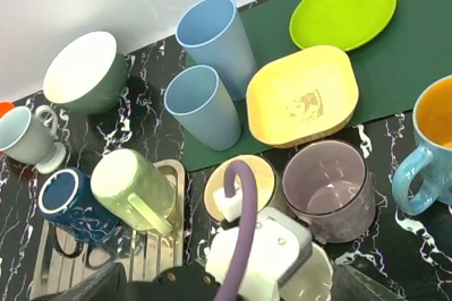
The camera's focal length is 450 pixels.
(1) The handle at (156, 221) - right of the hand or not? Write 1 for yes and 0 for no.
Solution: 0
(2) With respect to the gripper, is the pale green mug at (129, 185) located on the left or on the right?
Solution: Left.
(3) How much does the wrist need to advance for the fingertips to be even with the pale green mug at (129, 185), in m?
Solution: ~0.308 m.
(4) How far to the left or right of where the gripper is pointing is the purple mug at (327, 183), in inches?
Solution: 4.4 in to the right.
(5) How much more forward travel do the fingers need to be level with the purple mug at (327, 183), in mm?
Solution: ~275 mm.
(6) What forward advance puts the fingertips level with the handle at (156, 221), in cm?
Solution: ~28.4 cm.
